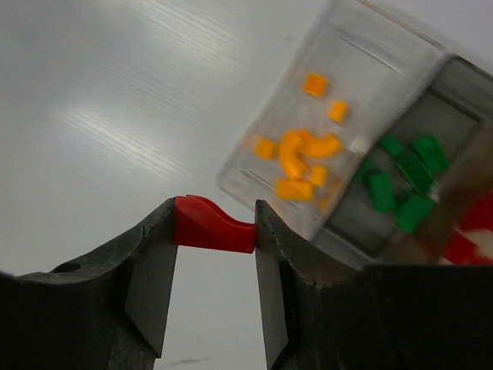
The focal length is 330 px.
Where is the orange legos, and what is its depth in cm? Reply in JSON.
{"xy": [294, 154], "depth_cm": 28.7}
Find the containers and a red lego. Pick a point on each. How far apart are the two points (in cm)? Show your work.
Containers: pixel (374, 40), depth ≈ 27.2 cm
Red lego: pixel (213, 225), depth ≈ 13.8 cm
Gap in the image plane ≈ 17.9 cm
Depth gap = 27.2 − 13.8 = 13.4 cm
Distance = √(gap in the image plane² + depth gap²) = √(17.9² + 13.4²) = 22.4 cm
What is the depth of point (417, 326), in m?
0.030
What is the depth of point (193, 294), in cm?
33.7
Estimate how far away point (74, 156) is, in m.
0.340
